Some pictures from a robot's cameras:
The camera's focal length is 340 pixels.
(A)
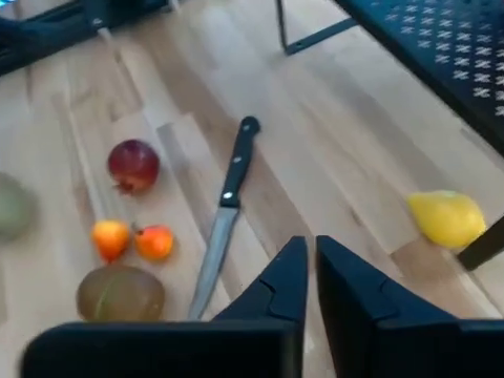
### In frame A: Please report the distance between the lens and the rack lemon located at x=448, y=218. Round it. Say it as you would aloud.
Twenty-five centimetres

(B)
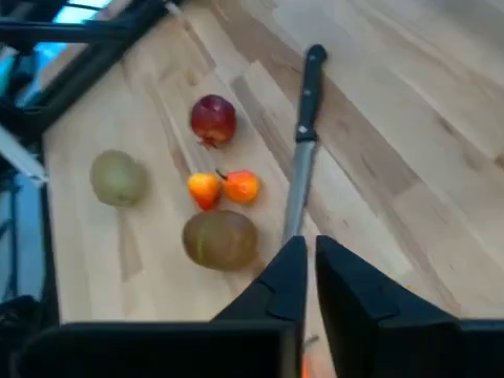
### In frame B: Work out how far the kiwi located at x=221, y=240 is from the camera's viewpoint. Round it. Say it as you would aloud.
Twenty-eight centimetres

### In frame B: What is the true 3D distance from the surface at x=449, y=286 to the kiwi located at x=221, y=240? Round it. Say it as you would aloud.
Seventeen centimetres

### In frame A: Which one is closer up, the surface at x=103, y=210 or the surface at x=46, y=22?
The surface at x=103, y=210

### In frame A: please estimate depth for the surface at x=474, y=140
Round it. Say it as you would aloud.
Thirty-one centimetres

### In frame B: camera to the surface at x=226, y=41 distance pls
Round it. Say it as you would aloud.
Forty-three centimetres

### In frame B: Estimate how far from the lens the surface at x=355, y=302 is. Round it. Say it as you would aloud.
Six centimetres

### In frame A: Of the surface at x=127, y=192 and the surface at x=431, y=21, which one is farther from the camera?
The surface at x=127, y=192

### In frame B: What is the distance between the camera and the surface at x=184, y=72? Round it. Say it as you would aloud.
Forty-six centimetres

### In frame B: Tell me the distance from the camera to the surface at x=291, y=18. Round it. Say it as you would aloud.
Thirty-eight centimetres

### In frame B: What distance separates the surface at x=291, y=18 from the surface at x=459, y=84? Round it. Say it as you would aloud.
Twenty-one centimetres

